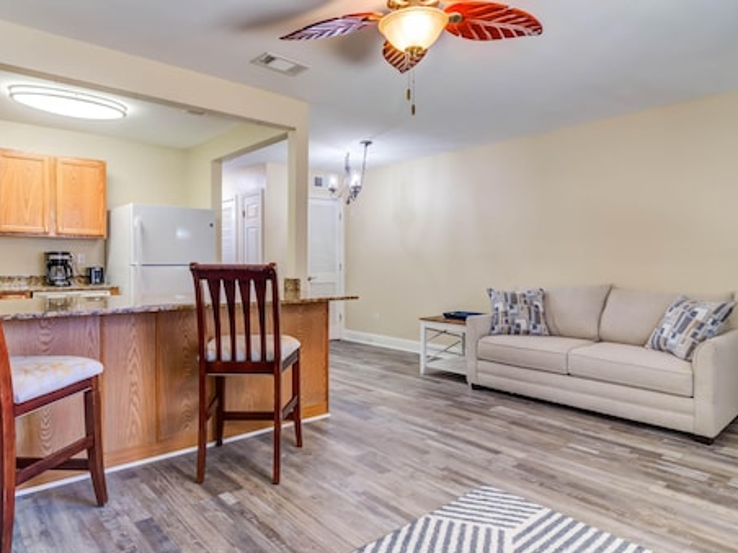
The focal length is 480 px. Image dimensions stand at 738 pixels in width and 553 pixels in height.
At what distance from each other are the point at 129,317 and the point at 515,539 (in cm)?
212

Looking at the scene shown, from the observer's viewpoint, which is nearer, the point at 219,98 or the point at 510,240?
the point at 219,98

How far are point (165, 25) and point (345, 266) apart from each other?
4523mm

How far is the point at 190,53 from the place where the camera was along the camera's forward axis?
2.88 metres

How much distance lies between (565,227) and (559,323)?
0.93m

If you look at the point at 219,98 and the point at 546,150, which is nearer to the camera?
the point at 219,98

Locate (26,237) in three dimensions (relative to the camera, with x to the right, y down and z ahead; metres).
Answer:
(-3.21, -0.37, 4.40)

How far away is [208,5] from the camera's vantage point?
7.73 ft

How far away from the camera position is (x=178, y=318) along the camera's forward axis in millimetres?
2702

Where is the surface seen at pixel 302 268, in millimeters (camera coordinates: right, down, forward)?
(-516, -65, 3723)

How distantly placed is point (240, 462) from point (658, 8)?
318cm

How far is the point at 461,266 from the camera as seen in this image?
5457 millimetres

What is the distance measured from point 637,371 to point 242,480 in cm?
258

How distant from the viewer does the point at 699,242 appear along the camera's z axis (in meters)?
3.78

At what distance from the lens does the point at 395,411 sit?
3.57m

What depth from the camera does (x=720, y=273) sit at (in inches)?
145

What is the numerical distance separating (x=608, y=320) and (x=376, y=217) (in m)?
3.23

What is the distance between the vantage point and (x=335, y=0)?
236 cm

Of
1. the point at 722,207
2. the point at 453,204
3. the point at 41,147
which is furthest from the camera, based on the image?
the point at 453,204

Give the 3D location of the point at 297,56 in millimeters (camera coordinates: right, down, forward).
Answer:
(-438, -1351, 2926)

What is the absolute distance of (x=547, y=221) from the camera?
15.4ft

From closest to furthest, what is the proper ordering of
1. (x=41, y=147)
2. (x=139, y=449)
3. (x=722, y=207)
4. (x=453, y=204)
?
(x=139, y=449)
(x=722, y=207)
(x=41, y=147)
(x=453, y=204)

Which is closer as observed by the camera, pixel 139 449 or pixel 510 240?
pixel 139 449
